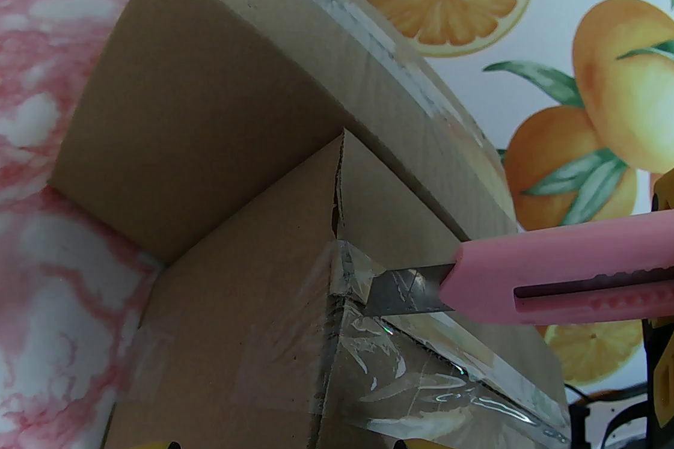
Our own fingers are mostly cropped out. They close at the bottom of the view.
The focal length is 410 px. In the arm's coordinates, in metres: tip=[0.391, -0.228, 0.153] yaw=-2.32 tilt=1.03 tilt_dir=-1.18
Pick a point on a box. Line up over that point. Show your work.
Box: pixel (223, 149)
Spot straight below the gripper: (264, 447)
Gap right in the picture ≈ 0.000 m
Gap up in the picture ≈ 0.111 m
Picture right, in the arm's axes = (cos(yaw), sin(yaw)) = (cos(-2.32), sin(-2.32)) = (-0.681, -0.732)
Picture up, in the arm's axes = (-sin(yaw), cos(yaw)) = (0.732, -0.681)
Move = gap right × picture right + gap up × picture up = 0.000 × (-0.681, -0.732) + 0.111 × (0.732, -0.681) = (0.081, -0.076) m
Goal = tip + move = (0.391, -0.228) + (0.081, -0.076) = (0.472, -0.304) m
Distance to move = √(0.081² + (-0.076)²) = 0.111 m
Already lined up (within 0.02 m)? 0.111 ≥ 0.02, so no
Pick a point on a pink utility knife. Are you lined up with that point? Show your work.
Pink utility knife: pixel (560, 276)
Spot straight below the gripper: (264, 447)
Gap right in the picture ≈ 0.013 m
Gap up in the picture ≈ 0.024 m
Picture right, in the arm's axes = (cos(yaw), sin(yaw)) = (cos(-2.32), sin(-2.32)) = (-0.681, -0.732)
Picture up, in the arm's axes = (-sin(yaw), cos(yaw)) = (0.732, -0.681)
Move = gap right × picture right + gap up × picture up = 0.013 × (-0.681, -0.732) + 0.024 × (0.732, -0.681) = (0.009, -0.026) m
Goal = tip + move = (0.391, -0.228) + (0.009, -0.026) = (0.400, -0.254) m
Distance to move = √(0.009² + (-0.026)²) = 0.028 m
Lined up (within 0.02 m)? 0.028 ≥ 0.02, so no
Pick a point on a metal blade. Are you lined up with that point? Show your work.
Metal blade: pixel (403, 294)
Spot straight below the gripper: (264, 447)
Gap right in the picture ≈ 0.018 m
Gap up in the picture ≈ 0.035 m
Picture right, in the arm's axes = (cos(yaw), sin(yaw)) = (cos(-2.32), sin(-2.32)) = (-0.681, -0.732)
Picture up, in the arm's axes = (-sin(yaw), cos(yaw)) = (0.732, -0.681)
Move = gap right × picture right + gap up × picture up = 0.018 × (-0.681, -0.732) + 0.035 × (0.732, -0.681) = (0.013, -0.037) m
Goal = tip + move = (0.391, -0.228) + (0.013, -0.037) = (0.404, -0.265) m
Distance to move = √(0.013² + (-0.037)²) = 0.039 m
Lined up (within 0.02 m)? 0.039 ≥ 0.02, so no
